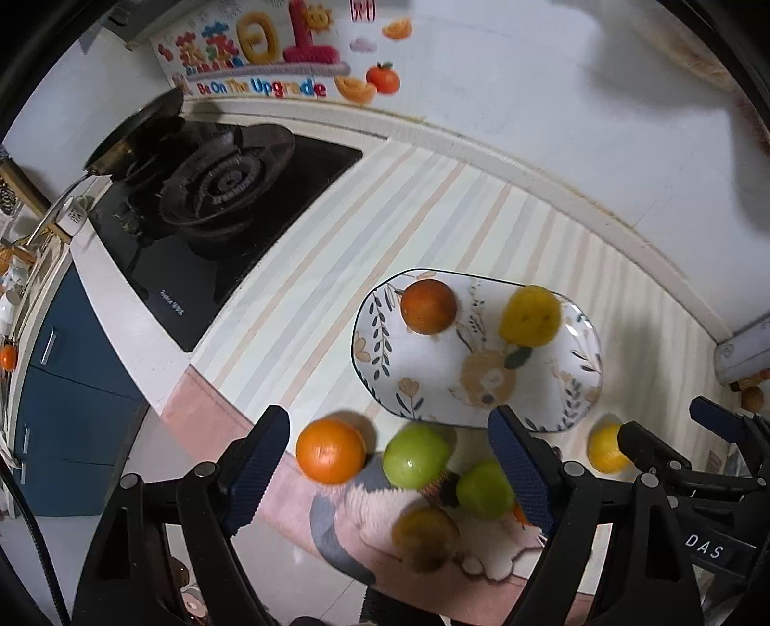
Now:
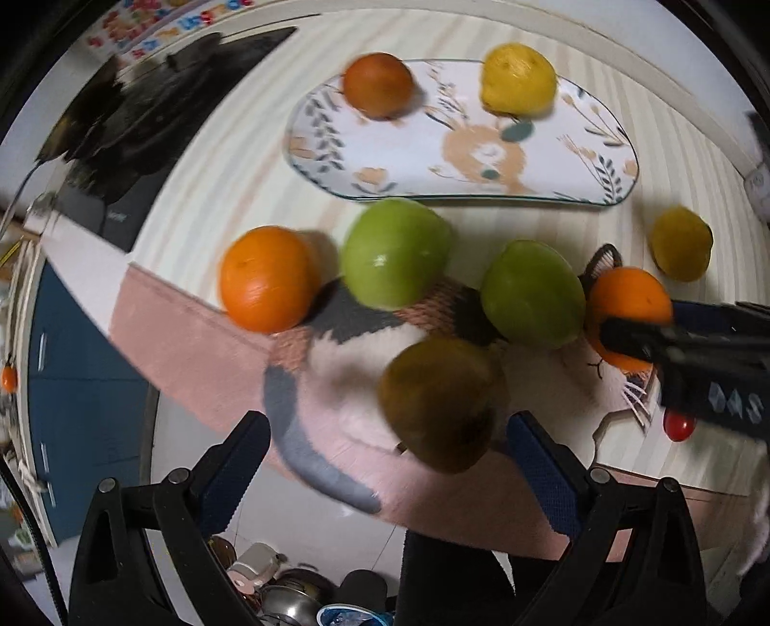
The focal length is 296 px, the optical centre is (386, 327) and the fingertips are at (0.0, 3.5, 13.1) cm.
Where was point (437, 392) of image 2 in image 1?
[426, 543]
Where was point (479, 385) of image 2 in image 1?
[447, 542]
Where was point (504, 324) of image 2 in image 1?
[466, 504]
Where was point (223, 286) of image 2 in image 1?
[298, 446]
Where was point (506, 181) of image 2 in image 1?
[497, 405]
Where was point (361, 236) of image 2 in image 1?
[398, 448]
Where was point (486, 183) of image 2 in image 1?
[483, 408]
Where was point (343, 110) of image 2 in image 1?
[396, 311]
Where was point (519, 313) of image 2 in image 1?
[474, 504]
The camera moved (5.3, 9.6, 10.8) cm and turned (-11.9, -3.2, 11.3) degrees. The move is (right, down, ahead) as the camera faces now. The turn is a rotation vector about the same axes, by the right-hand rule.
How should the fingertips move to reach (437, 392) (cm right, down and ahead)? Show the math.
In image 1: (426, 543)
Lens distortion: too large to triangulate
Estimated depth ≈ 11.1 cm
Right of the camera = (x − centre x) × depth / focal length = (437 − 386) × 11.1 / 296 = 1.9 cm
Down from the camera = (y − centre y) × depth / focal length = (392 − 327) × 11.1 / 296 = 2.4 cm
From the fingertips = (right, down, depth) − fingertips = (1.9, 2.4, 11.1) − (0.0, 3.5, 13.1) = (1.9, -1.1, -2.0) cm
Would closing now pinch that exact spot? maybe
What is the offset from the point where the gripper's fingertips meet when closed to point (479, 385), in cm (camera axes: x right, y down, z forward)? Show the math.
In image 1: (447, 542)
Lens distortion: too large to triangulate
Estimated depth ≈ 11.1 cm
Right of the camera ≈ 3.6 cm
Down from the camera ≈ 2.3 cm
From the fingertips = (right, down, depth) − fingertips = (3.6, 2.3, 11.1) − (0.0, 3.5, 13.1) = (3.6, -1.2, -2.0) cm
Would closing now pinch that exact spot? maybe
